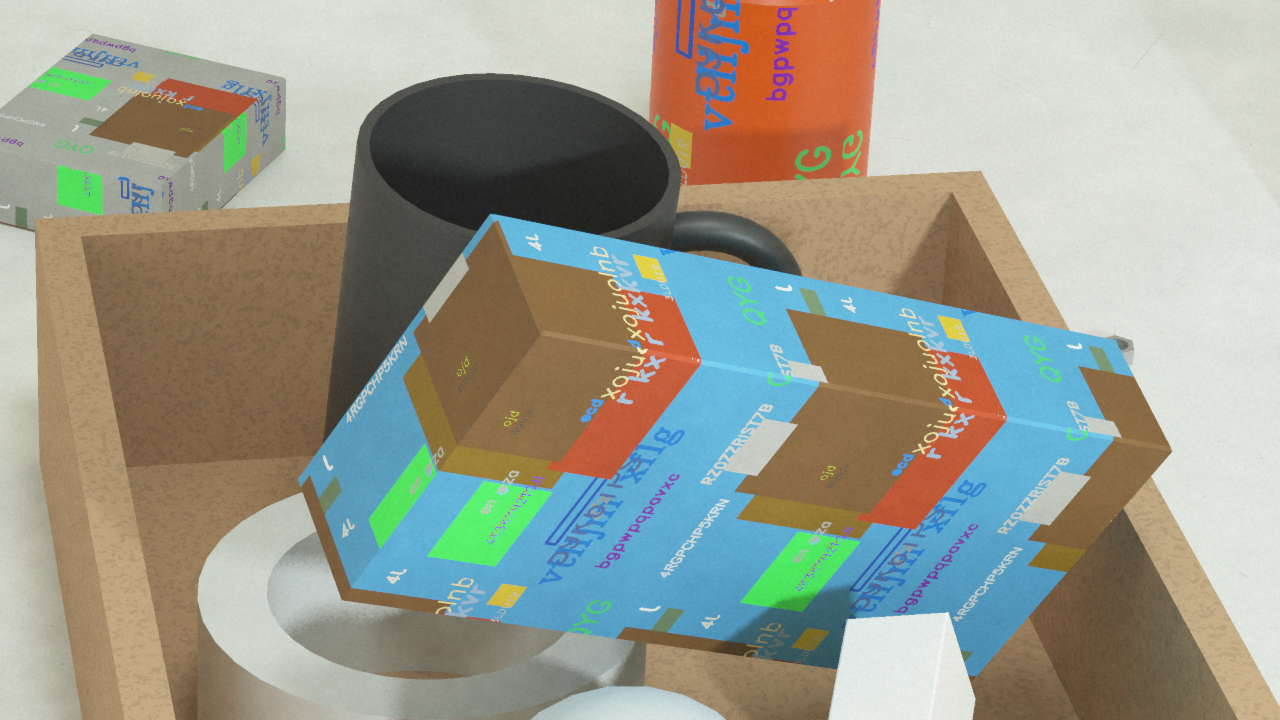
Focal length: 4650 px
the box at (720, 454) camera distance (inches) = 40.4
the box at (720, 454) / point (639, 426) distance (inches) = 1.0
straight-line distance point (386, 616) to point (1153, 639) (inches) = 7.8
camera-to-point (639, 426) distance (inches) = 39.7
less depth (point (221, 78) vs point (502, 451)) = point (502, 451)
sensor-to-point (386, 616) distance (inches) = 46.3
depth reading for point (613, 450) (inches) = 39.9
